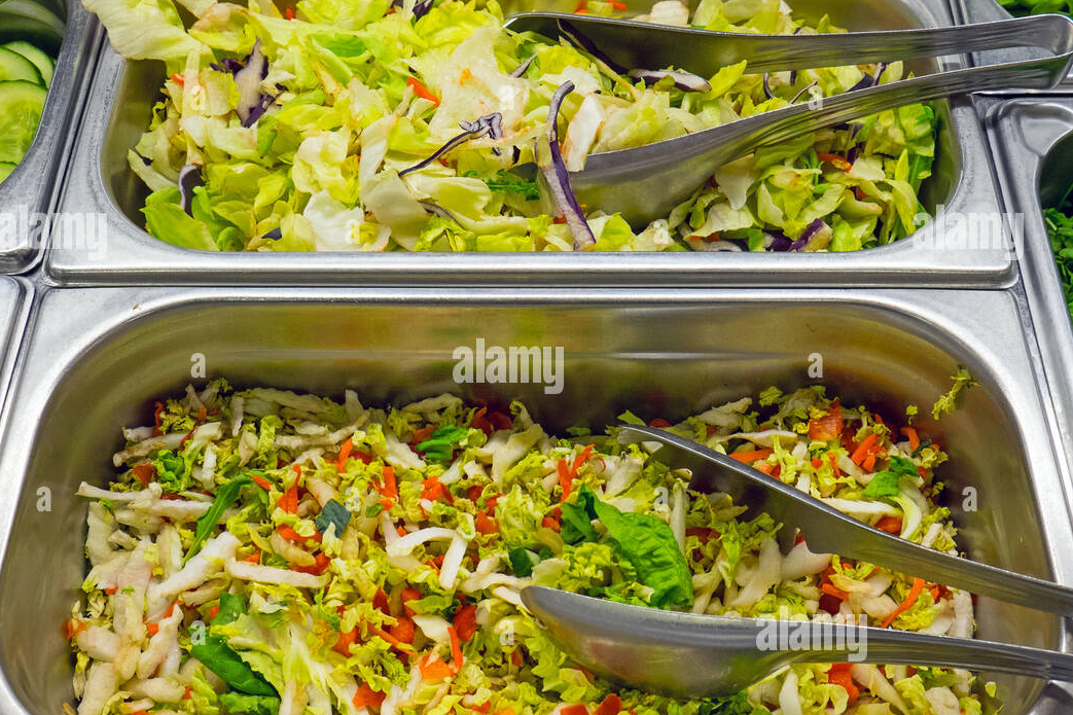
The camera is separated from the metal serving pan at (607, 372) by 40.8 centimetres.
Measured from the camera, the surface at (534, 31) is 46.5 centimetres away.
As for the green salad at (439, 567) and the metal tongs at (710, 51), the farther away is the metal tongs.
